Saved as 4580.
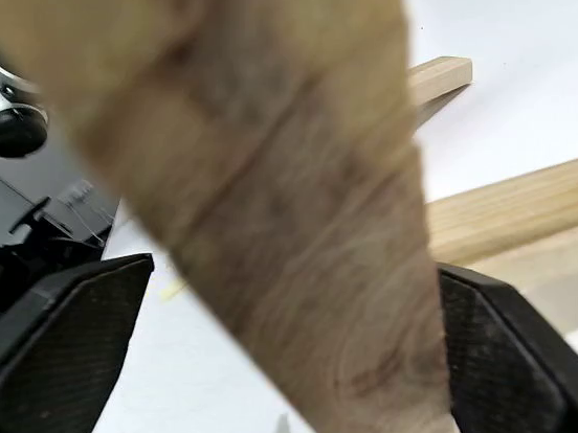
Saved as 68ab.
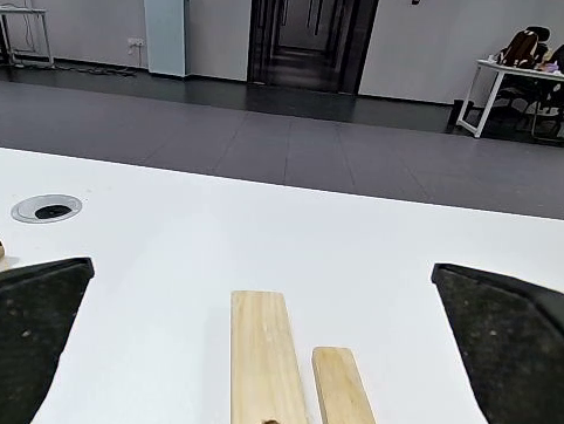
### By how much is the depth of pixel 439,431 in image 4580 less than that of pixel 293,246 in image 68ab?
24.6 cm.

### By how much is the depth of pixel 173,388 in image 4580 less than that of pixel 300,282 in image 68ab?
8.8 cm.

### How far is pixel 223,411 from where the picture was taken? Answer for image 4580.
16.7 cm.

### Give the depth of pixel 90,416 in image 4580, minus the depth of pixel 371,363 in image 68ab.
-15.0 cm.

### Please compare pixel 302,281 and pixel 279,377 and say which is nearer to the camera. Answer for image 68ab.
Pixel 279,377.

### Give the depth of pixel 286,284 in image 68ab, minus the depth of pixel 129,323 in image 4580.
19.3 cm.

